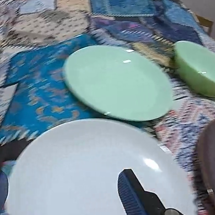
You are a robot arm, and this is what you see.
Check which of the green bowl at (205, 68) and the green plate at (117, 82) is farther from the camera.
the green bowl
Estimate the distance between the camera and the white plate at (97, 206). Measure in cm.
18.8 centimetres
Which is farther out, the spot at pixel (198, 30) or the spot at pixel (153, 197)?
the spot at pixel (198, 30)
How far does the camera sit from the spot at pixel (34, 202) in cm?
16.3 centimetres
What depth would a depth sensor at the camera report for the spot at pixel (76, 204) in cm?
18.2 centimetres
